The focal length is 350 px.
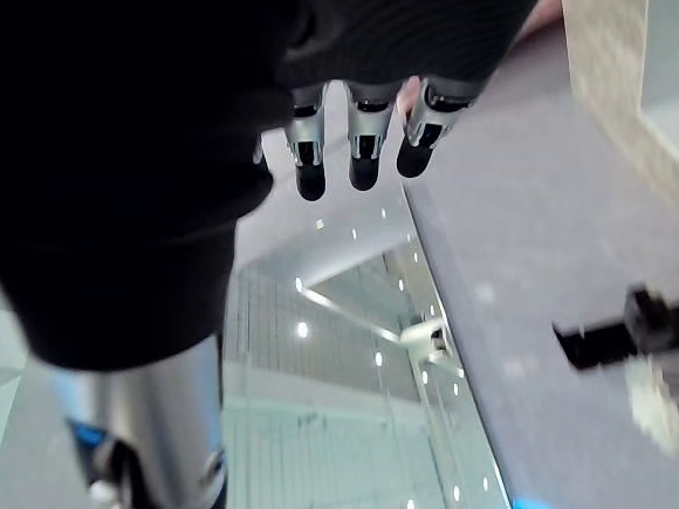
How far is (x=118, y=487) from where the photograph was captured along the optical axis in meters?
0.064

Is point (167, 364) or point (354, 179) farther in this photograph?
point (354, 179)

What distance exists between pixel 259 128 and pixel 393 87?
0.045 metres

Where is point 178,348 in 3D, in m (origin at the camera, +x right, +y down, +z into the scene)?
(-0.028, 0.016, 0.060)

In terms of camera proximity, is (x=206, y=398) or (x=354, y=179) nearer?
(x=206, y=398)

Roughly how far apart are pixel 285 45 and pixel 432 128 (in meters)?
0.071

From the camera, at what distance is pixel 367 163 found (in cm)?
16.7

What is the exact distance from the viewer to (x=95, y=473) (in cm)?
6.4

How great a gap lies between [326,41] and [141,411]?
7.3cm

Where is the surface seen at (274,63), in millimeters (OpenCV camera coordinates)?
(-11, -33, 62)

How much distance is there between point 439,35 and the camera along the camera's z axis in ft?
0.209

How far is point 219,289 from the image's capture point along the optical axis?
2.70 inches

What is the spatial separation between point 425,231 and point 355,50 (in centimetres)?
64.6

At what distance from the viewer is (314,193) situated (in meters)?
0.184

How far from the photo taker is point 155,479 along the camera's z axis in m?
0.065

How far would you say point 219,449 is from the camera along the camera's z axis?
0.080 metres

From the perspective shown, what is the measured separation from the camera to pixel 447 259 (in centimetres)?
64.5

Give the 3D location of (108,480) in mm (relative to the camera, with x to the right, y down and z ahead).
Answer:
(-43, 42, 63)

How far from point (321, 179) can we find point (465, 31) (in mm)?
119
